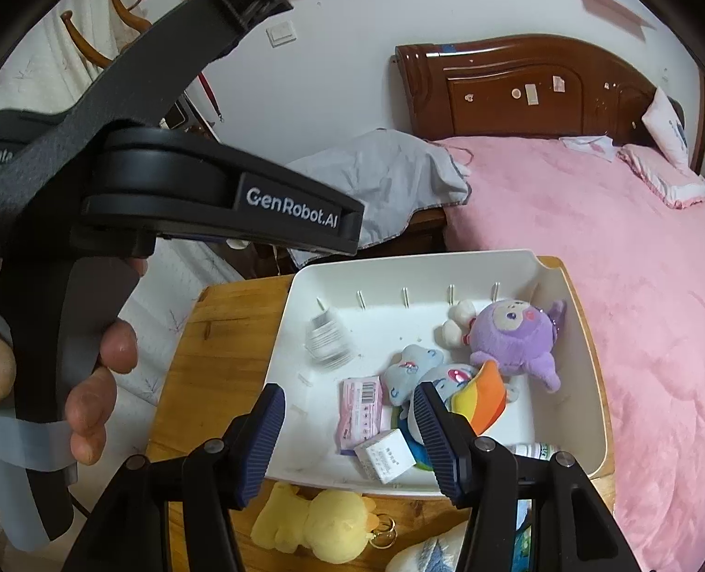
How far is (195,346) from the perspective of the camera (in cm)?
42.9

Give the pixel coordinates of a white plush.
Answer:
(429, 567)

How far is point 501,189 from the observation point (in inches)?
26.05

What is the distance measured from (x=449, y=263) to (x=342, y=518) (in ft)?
0.921

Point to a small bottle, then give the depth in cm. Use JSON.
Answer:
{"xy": [536, 450], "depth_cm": 19.1}

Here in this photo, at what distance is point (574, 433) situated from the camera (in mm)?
177

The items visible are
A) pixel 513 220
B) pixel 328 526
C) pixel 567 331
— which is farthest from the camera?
pixel 513 220

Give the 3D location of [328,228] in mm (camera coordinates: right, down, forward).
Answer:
(-8, -21, 102)

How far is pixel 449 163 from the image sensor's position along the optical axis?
0.679 m

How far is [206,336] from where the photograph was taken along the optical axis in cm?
43.7

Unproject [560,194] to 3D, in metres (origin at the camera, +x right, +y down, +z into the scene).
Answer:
(0.565, -0.267, 0.604)

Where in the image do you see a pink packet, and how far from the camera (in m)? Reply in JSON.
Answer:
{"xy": [362, 412], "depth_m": 0.272}

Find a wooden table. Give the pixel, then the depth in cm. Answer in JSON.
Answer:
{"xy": [207, 359], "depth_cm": 40.4}

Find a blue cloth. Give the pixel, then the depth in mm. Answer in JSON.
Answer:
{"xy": [392, 183], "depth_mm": 705}

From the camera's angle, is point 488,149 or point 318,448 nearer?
point 318,448

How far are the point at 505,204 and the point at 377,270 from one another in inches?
19.58

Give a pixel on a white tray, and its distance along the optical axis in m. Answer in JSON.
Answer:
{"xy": [573, 359], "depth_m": 0.209}

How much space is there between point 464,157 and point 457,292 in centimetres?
64.1

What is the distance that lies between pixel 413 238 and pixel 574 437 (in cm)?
65.0

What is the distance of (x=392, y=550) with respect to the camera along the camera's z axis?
18.6 cm

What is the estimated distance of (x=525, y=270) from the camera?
29.1cm

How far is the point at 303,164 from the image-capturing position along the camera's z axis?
0.809 m

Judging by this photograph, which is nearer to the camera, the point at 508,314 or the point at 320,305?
the point at 508,314
